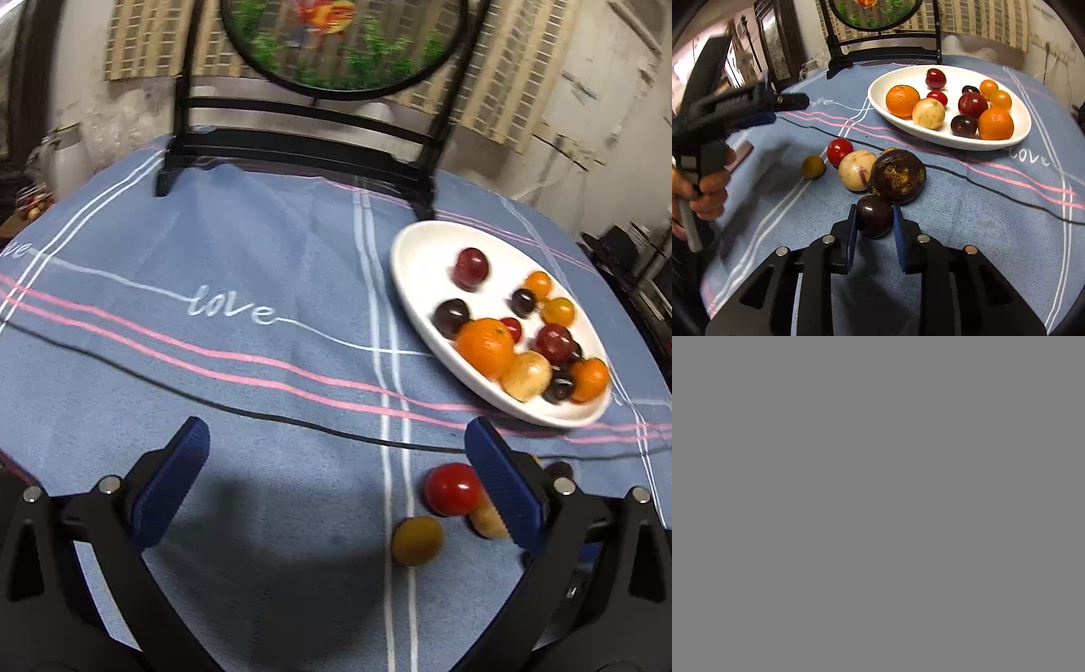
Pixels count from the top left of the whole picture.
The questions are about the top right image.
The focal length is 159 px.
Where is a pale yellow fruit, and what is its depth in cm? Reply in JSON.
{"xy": [856, 170], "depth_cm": 13.3}
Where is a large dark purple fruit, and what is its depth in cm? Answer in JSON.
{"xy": [897, 176], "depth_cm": 11.7}
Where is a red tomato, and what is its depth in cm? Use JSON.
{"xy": [840, 150], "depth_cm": 16.0}
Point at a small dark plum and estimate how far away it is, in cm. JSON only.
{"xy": [875, 216], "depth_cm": 10.6}
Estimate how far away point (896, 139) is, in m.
0.185
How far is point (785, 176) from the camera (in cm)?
18.1
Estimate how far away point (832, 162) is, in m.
0.164
